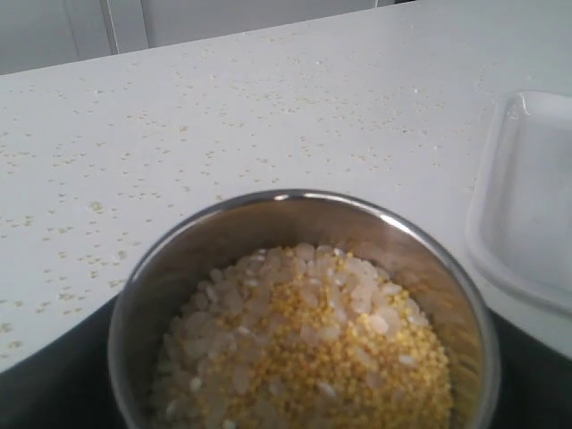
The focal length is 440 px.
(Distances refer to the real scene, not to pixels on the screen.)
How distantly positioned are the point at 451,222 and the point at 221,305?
0.498 feet

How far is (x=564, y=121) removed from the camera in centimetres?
28.7

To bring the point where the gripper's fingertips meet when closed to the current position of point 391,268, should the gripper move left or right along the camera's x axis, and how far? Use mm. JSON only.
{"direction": "right", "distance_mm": 23}

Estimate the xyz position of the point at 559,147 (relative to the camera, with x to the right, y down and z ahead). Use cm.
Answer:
(16.5, -2.9, 26.8)

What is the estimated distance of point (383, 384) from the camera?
0.072m

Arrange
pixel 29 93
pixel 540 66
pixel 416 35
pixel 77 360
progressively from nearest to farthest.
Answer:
pixel 77 360
pixel 29 93
pixel 540 66
pixel 416 35

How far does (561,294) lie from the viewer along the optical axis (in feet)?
0.562

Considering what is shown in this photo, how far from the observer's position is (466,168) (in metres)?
0.251

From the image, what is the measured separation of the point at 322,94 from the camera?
1.056 ft

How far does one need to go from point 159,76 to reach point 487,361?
318 millimetres

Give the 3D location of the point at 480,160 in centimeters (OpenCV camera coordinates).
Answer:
(11.3, -2.0, 25.6)

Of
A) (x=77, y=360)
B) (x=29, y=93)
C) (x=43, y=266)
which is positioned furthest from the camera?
(x=29, y=93)

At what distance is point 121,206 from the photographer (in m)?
0.219

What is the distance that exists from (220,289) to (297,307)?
1.8cm

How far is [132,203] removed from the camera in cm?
22.1

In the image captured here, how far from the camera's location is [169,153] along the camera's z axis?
0.842 ft

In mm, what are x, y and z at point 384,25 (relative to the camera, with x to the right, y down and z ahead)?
(101, -171, 448)

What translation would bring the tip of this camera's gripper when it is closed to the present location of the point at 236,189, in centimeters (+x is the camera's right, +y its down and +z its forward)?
(-2.7, -3.4, 11.1)

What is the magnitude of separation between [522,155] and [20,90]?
33.5cm

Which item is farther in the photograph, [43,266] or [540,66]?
[540,66]

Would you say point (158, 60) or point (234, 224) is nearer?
point (234, 224)

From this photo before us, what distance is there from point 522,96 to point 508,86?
4.6 cm

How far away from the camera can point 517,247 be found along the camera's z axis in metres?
0.204

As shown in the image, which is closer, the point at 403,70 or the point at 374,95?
the point at 374,95

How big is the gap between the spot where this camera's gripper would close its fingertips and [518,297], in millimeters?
112

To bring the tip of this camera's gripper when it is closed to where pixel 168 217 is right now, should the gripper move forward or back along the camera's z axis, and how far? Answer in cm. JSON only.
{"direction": "forward", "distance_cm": 9.3}

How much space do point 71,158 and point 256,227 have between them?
0.185m
